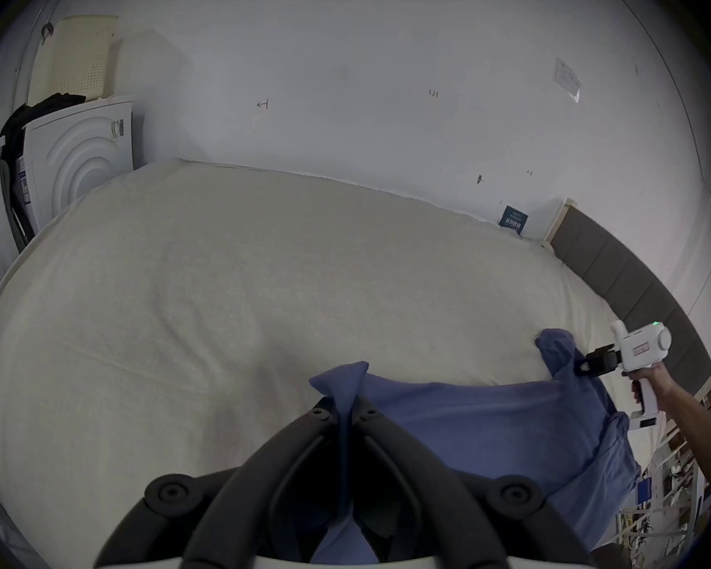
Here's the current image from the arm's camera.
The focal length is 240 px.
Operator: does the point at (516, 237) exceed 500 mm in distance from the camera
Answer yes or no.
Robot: Yes.
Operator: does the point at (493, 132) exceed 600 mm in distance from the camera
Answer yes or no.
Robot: Yes.
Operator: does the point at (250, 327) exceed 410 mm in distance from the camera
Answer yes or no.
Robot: No.
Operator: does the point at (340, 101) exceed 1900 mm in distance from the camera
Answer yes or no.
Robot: No.
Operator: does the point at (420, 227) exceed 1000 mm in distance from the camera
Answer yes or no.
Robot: No.
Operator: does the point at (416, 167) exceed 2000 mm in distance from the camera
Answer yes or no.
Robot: No.
